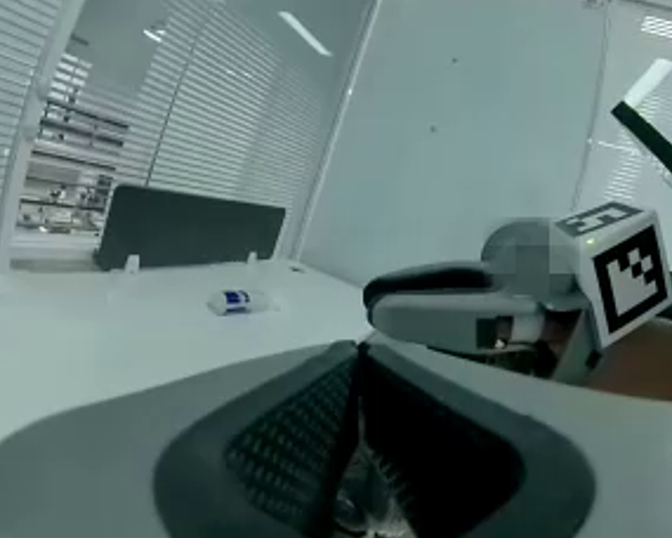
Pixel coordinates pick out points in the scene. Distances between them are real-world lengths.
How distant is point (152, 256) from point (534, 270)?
1022mm

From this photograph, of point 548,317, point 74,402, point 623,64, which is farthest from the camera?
point 623,64

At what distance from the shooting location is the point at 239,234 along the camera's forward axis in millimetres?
1296

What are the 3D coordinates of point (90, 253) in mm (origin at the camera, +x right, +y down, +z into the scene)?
(-642, -12, 853)

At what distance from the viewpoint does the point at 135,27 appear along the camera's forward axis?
67.4 cm

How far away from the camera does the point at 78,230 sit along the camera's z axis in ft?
2.623

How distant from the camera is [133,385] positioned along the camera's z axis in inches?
22.94

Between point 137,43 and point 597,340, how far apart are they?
3.329 feet

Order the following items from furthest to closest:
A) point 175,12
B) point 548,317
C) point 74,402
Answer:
point 175,12, point 74,402, point 548,317

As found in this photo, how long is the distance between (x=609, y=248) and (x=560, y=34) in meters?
1.542

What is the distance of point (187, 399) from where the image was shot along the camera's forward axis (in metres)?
0.078

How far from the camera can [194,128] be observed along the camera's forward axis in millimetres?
967

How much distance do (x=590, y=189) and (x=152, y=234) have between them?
153.5cm

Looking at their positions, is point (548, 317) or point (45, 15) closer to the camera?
point (548, 317)

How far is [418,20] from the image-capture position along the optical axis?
4.423 feet

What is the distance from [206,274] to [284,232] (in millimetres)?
504

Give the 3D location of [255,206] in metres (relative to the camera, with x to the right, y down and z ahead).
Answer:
(-0.304, -0.227, 1.313)

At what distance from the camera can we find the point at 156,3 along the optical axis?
0.680 metres

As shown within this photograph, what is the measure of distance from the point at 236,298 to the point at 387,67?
122.2cm

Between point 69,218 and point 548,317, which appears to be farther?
point 69,218

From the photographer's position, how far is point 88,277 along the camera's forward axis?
0.829 meters

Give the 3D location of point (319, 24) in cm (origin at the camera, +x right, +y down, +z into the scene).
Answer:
(-7.8, -96.3, 119.5)

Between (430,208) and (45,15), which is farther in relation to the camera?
(430,208)
